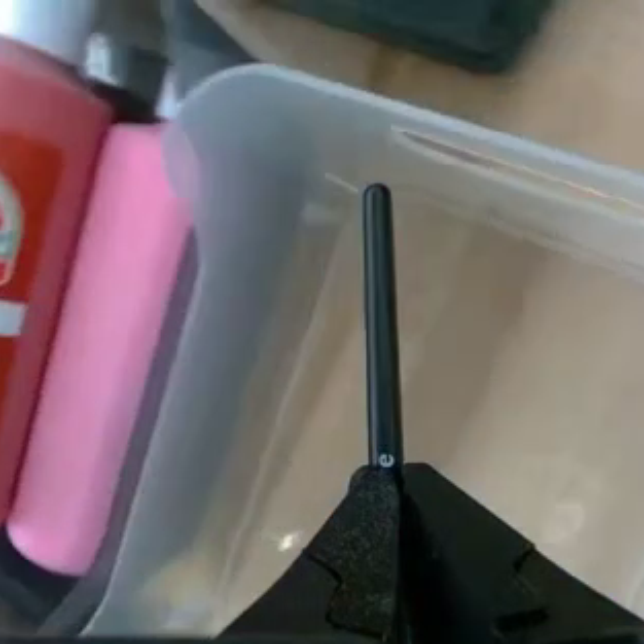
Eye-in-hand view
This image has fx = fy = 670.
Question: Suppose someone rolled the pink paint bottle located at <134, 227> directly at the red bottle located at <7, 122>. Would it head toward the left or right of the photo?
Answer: Left.

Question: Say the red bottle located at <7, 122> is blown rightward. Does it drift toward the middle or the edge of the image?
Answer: The middle.

